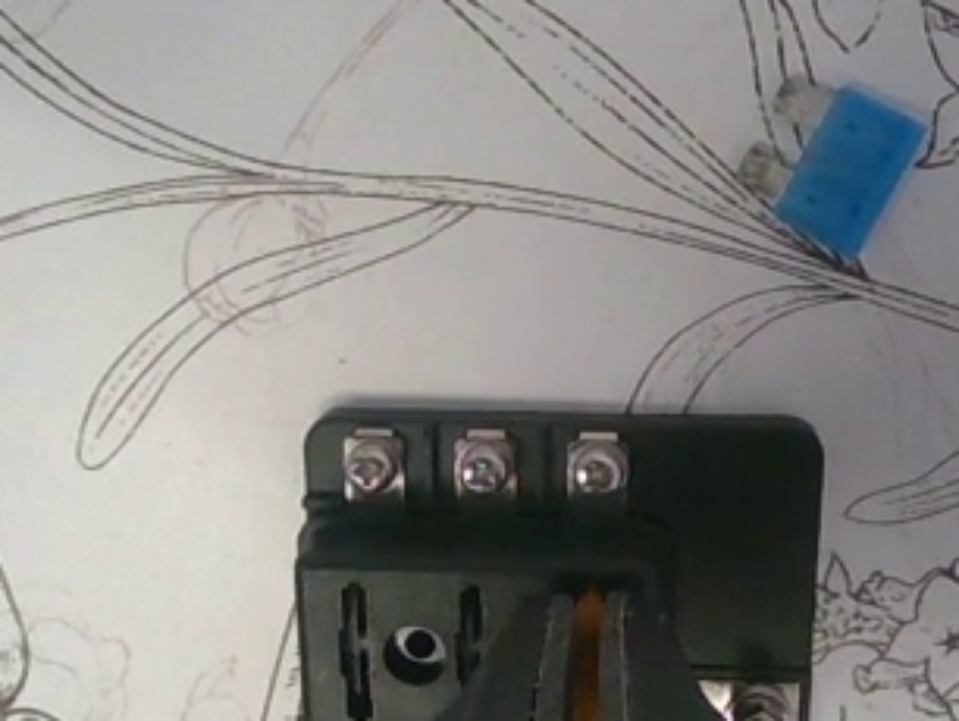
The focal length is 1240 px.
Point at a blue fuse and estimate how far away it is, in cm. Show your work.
Pixel: (863, 142)
Endpoints: (791, 224), (870, 93)
Span in pixels = √((870 - 791)² + (224 - 93)²) = 153 px
Actual span ≈ 1.9 cm
Depth = focal length × actual span / span in pixels = 1240 × 1.9 / 153 = 15.4 cm
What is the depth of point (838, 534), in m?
0.173
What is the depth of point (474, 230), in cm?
16.4
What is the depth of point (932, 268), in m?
0.163
